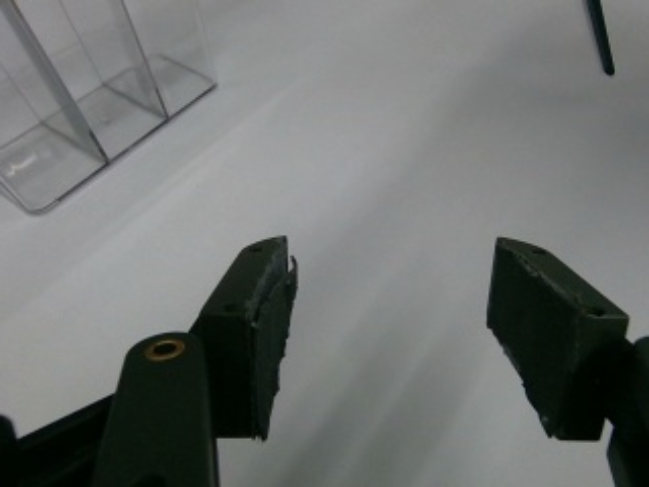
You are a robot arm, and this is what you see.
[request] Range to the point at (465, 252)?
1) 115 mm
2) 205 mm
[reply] 2
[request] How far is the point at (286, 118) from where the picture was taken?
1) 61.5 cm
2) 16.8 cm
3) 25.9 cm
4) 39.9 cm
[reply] 3
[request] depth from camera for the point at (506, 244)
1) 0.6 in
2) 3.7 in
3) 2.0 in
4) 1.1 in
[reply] 2
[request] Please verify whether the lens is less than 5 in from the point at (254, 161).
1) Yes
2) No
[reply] 2
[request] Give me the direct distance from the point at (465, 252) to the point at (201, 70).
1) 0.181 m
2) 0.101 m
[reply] 1
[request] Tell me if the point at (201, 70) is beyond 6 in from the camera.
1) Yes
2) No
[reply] 1
